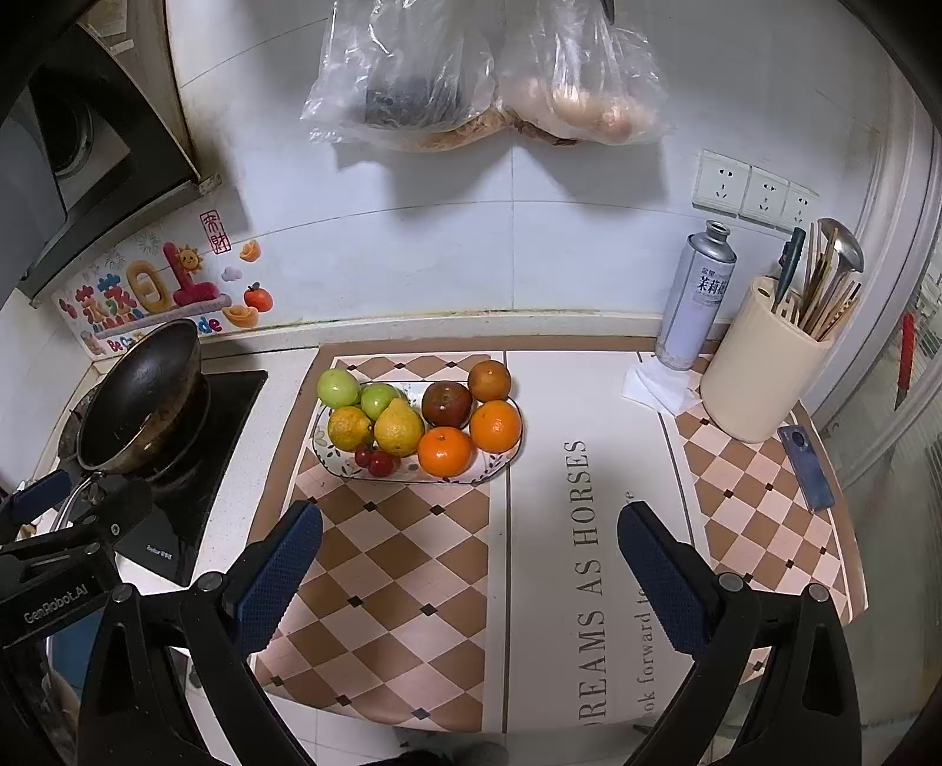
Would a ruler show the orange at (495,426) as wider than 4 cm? yes
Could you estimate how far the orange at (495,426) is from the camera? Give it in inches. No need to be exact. approximately 16 in
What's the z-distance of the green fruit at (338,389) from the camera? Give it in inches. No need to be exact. approximately 18 in
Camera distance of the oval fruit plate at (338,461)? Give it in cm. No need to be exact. approximately 45 cm
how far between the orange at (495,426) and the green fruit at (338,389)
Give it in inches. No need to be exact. approximately 8 in
